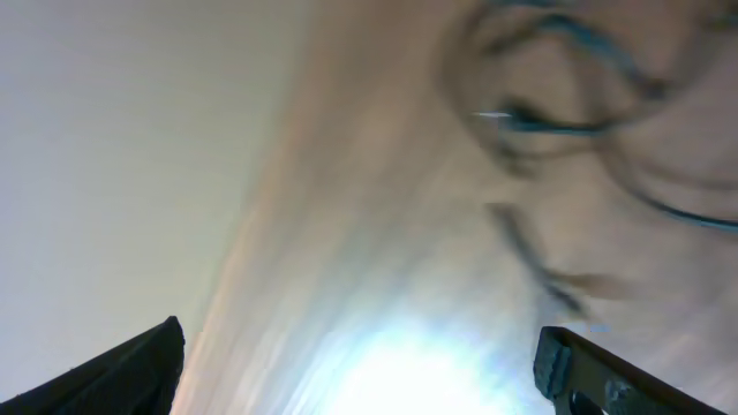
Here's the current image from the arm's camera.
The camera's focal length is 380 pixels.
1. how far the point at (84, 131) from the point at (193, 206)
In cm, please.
16.5 cm
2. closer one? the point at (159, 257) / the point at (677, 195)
the point at (677, 195)
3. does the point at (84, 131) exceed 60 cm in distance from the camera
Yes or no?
no
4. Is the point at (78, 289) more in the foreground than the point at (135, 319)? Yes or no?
yes
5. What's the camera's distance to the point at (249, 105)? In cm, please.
48.4 cm
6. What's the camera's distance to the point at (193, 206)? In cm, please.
51.6 cm
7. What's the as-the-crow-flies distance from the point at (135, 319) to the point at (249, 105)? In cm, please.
36.8 cm
